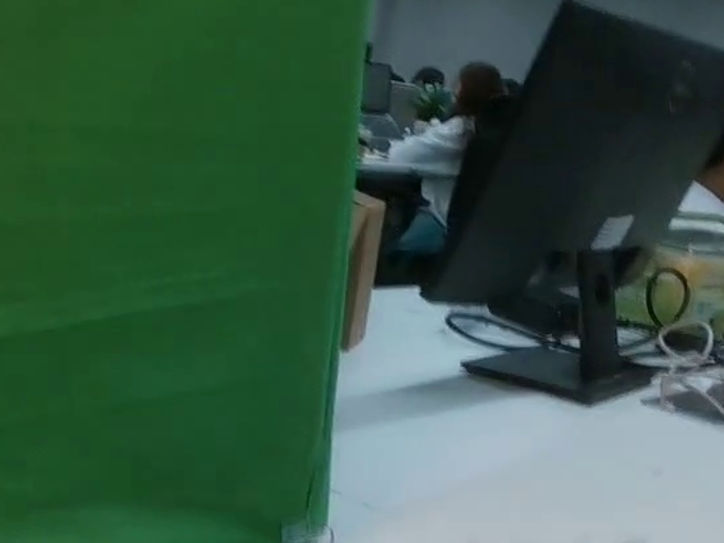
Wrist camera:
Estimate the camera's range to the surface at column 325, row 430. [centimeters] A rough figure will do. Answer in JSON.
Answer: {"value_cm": 71}
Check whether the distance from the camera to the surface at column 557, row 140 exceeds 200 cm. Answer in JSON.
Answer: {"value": false}
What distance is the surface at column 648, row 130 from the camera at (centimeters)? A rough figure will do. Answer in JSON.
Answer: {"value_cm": 133}
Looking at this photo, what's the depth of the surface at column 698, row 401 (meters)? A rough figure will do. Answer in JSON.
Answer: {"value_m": 1.38}
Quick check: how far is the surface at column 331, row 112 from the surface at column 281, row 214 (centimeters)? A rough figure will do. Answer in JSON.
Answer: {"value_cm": 6}
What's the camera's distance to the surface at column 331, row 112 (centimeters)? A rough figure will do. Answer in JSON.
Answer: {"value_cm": 63}
